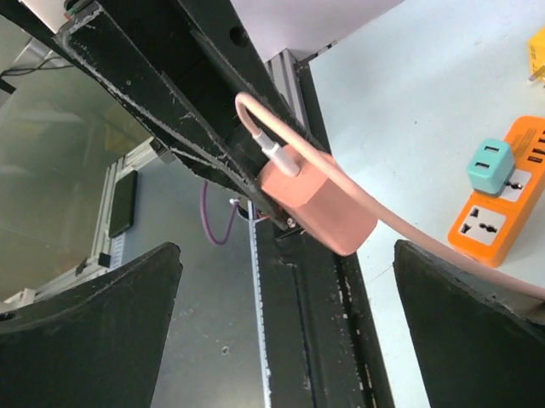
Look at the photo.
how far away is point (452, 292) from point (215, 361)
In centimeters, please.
Roughly 48.0 cm

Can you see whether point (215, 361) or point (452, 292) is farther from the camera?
Point (215, 361)

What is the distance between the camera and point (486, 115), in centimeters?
Roughly 42.6 cm

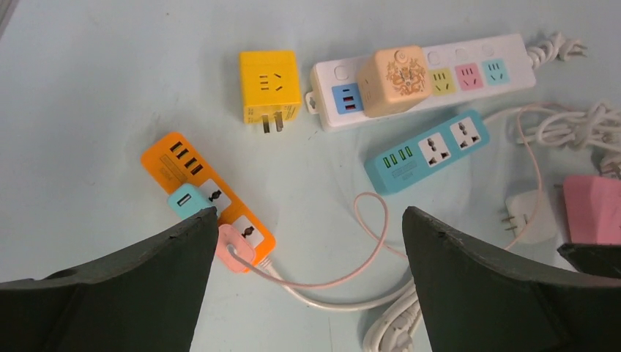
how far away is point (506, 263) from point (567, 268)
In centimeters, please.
Roughly 46.8 cm

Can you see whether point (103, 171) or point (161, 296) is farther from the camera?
Point (103, 171)

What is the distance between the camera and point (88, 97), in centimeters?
Roughly 33.5 cm

